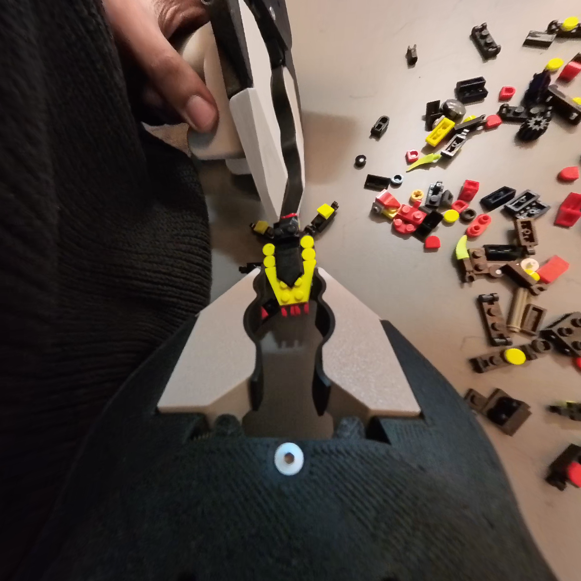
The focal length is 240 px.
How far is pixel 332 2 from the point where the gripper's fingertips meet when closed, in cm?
26.0

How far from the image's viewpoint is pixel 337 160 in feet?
0.60

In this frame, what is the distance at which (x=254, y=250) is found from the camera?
0.18 metres

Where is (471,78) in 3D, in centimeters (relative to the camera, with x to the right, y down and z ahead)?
(12.9, -15.2, 17.5)

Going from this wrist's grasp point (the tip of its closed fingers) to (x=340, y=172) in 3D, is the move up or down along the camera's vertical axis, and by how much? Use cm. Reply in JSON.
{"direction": "up", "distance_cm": 7.3}

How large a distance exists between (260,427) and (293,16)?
35.1 cm

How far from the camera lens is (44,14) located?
0.09 m

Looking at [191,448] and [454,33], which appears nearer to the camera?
[191,448]

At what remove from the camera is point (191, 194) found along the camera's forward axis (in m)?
0.18

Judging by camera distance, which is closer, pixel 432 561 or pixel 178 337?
pixel 432 561

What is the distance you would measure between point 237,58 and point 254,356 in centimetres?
13.1

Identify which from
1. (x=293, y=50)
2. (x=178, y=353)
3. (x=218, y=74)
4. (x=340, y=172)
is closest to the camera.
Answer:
(x=178, y=353)

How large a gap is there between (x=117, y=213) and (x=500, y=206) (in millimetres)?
223

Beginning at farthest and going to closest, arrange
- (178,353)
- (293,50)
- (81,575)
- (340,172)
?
(293,50) > (340,172) > (178,353) > (81,575)

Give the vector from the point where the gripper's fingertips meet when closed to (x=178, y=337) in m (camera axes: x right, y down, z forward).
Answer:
(-0.039, 0.031, -0.069)

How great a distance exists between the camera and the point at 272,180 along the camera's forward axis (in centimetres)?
13.5

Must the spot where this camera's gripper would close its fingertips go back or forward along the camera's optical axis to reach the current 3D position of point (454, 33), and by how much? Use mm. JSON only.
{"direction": "forward", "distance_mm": 34}

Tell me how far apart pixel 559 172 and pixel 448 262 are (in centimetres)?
8.5

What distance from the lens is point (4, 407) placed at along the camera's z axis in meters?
0.07

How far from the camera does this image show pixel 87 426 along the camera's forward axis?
10.3 cm

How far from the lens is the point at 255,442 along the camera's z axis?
53 mm

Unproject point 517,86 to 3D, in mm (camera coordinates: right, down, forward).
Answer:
(154, -138, 166)

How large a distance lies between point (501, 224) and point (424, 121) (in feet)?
0.30

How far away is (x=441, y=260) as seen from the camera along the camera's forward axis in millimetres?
151

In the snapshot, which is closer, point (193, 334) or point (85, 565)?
point (85, 565)

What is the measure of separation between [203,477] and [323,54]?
0.962 feet

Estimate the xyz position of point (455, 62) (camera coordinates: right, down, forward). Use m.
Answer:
(0.122, -0.169, 0.180)
